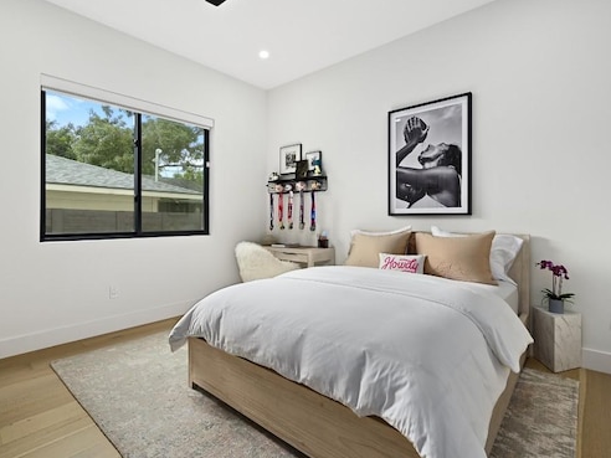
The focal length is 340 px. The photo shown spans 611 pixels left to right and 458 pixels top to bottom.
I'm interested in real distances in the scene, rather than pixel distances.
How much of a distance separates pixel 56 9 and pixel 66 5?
0.08 metres

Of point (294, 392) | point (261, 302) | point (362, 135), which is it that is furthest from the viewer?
point (362, 135)

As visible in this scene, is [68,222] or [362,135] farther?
[362,135]

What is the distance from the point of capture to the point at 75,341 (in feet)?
9.00

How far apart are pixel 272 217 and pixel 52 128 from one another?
8.02 ft

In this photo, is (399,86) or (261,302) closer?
(261,302)

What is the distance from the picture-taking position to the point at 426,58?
3.09 metres

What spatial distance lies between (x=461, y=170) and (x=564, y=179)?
687 millimetres

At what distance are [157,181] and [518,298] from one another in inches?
134

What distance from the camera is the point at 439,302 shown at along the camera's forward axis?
5.28 feet

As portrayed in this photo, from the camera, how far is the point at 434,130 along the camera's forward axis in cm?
302

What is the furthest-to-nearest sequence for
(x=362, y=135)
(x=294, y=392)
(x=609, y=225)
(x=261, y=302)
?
(x=362, y=135), (x=609, y=225), (x=261, y=302), (x=294, y=392)

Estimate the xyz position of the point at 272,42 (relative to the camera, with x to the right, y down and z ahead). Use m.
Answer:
(-0.33, -1.80, 3.25)

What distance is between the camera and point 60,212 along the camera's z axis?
278cm

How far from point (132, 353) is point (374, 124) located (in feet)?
9.77

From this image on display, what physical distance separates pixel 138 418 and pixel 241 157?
3.06m

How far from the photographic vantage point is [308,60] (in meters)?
3.62

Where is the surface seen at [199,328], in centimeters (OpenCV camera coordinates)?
(-59, 55, 186)

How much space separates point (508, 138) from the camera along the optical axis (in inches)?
105

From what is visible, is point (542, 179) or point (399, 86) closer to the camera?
point (542, 179)

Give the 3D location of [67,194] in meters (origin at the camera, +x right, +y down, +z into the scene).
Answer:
(-2.06, -0.30, 2.84)

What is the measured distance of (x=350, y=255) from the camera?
9.86 ft

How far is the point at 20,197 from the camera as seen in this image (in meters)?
2.47
